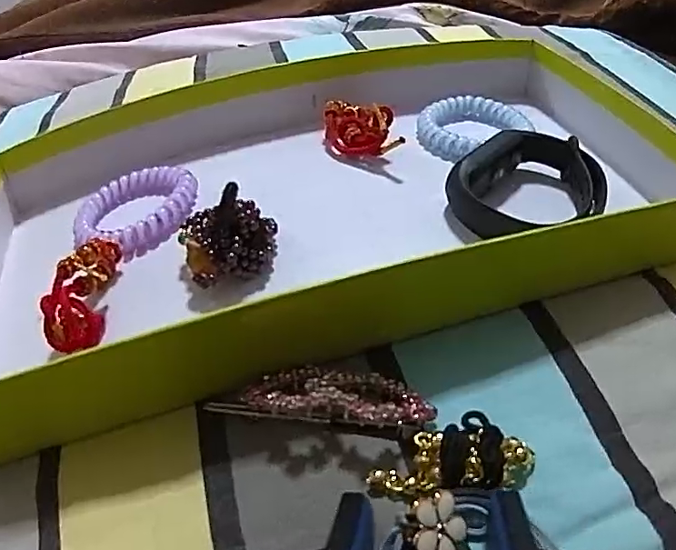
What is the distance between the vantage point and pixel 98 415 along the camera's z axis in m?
0.14

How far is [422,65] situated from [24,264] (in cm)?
20.4

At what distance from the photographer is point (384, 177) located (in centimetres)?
22.5

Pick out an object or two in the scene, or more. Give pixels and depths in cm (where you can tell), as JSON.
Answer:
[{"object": "dark beaded ball", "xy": [229, 236], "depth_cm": 17.4}, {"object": "purple coil tie", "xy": [136, 209]}, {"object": "lime-green tray", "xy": [345, 323], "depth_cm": 14.8}, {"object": "white-flower hair tie", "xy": [432, 536]}, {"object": "pink beaded clip", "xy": [336, 397], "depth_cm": 13.4}, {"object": "gold-and-black beaded tie", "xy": [463, 459]}]

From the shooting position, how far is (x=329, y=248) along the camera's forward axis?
0.19m

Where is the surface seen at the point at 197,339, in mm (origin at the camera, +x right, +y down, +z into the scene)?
(-35, 15, 135)

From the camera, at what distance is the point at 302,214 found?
0.688 ft

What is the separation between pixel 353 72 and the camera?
0.854 feet

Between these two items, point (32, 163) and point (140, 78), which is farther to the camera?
point (140, 78)

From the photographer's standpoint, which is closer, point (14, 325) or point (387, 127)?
point (14, 325)

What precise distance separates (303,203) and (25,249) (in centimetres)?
12.4

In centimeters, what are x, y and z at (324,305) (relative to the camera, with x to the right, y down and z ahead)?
(-0.3, 0.8, 14.1)

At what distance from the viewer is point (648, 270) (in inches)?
7.05

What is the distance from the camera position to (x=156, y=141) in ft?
0.82

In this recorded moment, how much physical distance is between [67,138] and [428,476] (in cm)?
21.7

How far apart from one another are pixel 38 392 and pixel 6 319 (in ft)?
0.25

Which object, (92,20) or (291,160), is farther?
(92,20)

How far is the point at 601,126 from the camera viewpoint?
0.773ft
